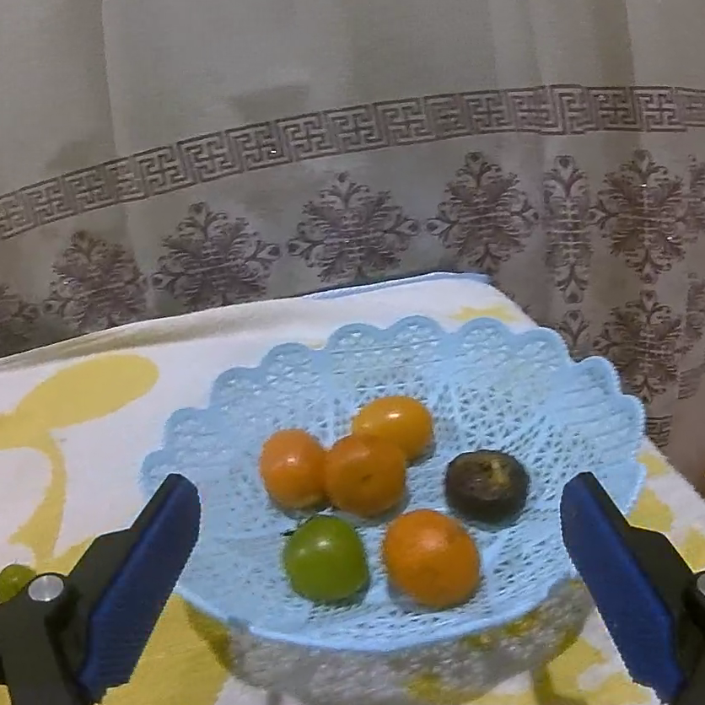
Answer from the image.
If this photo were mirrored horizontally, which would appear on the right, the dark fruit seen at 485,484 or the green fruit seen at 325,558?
The green fruit
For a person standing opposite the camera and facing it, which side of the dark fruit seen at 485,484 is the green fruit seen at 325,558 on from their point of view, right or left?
Right
